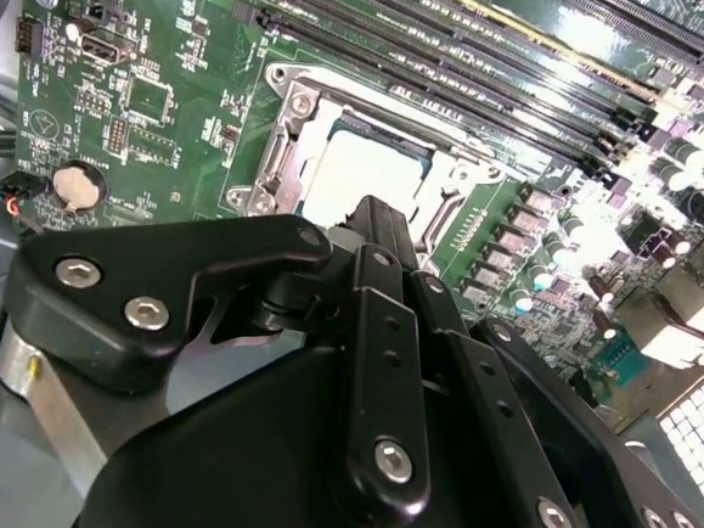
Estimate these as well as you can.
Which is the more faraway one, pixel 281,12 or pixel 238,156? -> Pixel 238,156 is further.
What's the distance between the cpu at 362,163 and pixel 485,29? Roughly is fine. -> About 0.07 metres apart.
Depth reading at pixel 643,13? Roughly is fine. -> 0.16 metres or so.
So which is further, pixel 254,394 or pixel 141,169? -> pixel 141,169
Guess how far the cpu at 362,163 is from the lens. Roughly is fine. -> 0.19 metres.
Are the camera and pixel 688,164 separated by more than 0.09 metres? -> Yes.
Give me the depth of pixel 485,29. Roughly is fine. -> The camera is 0.17 metres from pixel 485,29.
